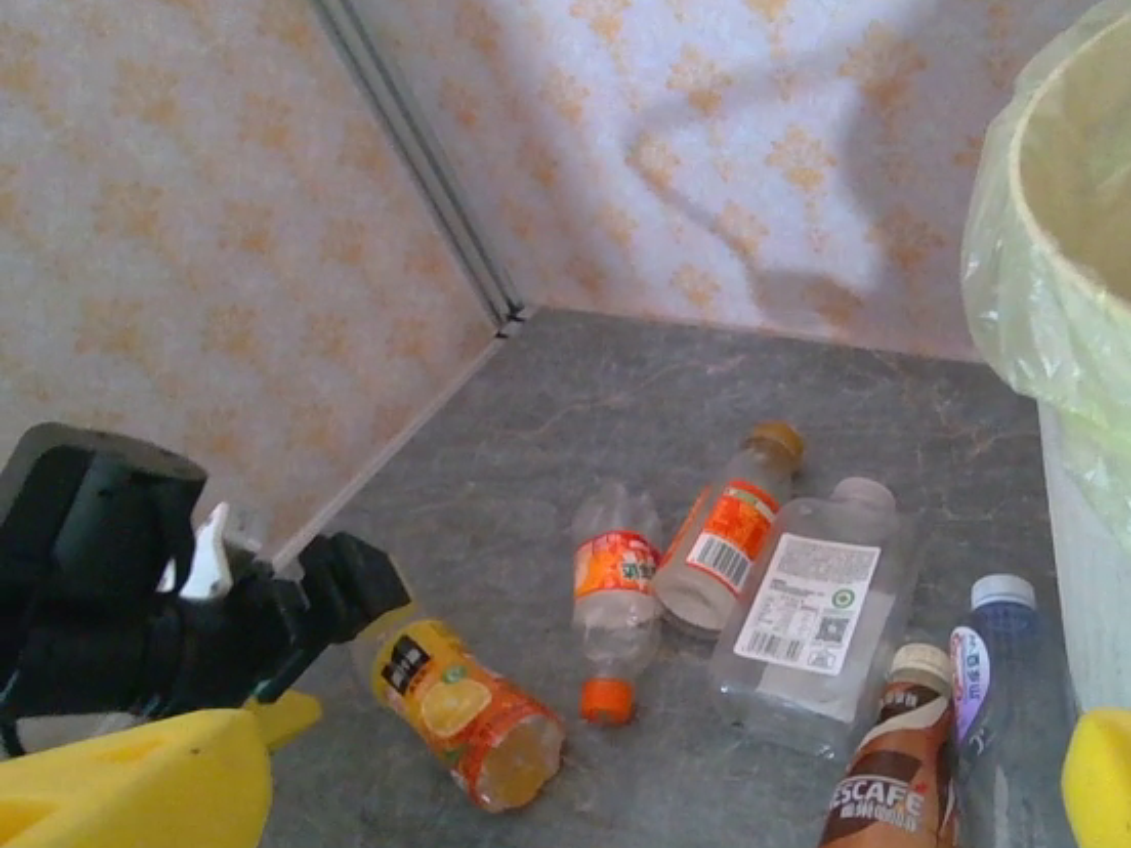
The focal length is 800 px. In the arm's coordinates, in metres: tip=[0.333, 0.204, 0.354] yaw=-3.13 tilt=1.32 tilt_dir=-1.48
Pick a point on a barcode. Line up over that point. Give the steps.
Barcode: pixel (711, 554)
Where the gripper would land: below the image
Offset right in the image ≈ -0.060 m
Offset up in the image ≈ 0.269 m
Image right, in the arm's axes = (cos(yaw), sin(yaw)) = (cos(-3.13), sin(-3.13)) = (-1.000, -0.012)
Image up, in the arm's axes = (-sin(yaw), cos(yaw)) = (0.012, -1.000)
Move = offset right × image right + offset up × image up = -0.060 × (-1.000, -0.012) + 0.269 × (0.012, -1.000) = (0.063, -0.268) m
New position = tip + move = (0.333, 0.204) + (0.063, -0.268) = (0.396, -0.064) m
Distance to move = √(0.063² + (-0.268)²) = 0.275 m
Already lined up (within 0.02 m)? 0.275 ≥ 0.02, so no
